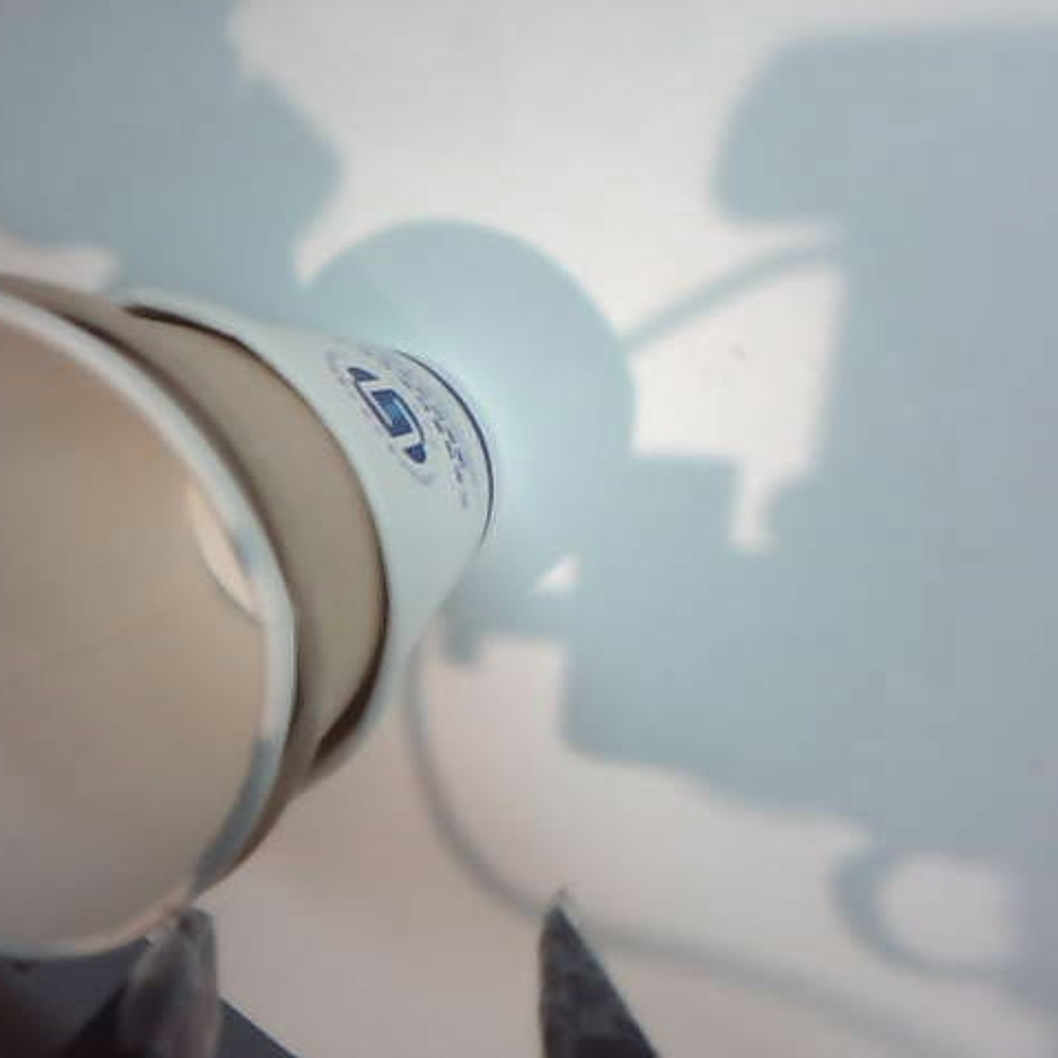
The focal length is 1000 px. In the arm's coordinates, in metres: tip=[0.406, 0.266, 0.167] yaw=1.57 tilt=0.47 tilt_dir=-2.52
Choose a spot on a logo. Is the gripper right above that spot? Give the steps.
Logo: pixel (382, 397)
Spot straight below the gripper: (602, 616)
Gap right in the picture ≈ -0.022 m
Gap up in the picture ≈ 0.046 m
Picture right, in the arm's axes = (cos(yaw), sin(yaw)) = (cos(1.57), sin(1.57)) = (0.001, 1.000)
Picture up, in the arm's axes = (-sin(yaw), cos(yaw)) = (-1.000, 0.001)
Move = gap right · picture right + gap up · picture up = -0.022 · (0.001, 1.000) + 0.046 · (-1.000, 0.001) = (-0.046, -0.022) m
Goal = tip + move = (0.406, 0.266) + (-0.046, -0.022) = (0.360, 0.244) m
Length of the move = √((-0.046)² + (-0.022)²) = 0.051 m
Lined up (within 0.02 m)? 0.051 ≥ 0.02, so no
